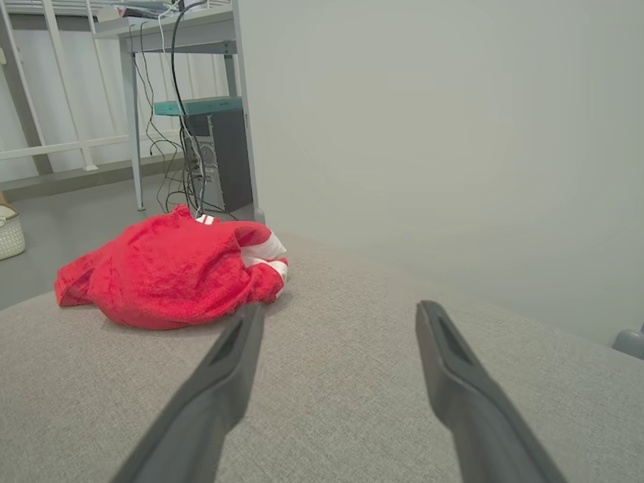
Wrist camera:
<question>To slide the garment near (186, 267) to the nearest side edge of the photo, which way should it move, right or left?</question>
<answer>Left</answer>
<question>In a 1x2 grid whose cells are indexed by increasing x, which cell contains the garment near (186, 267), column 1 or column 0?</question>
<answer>Column 0</answer>
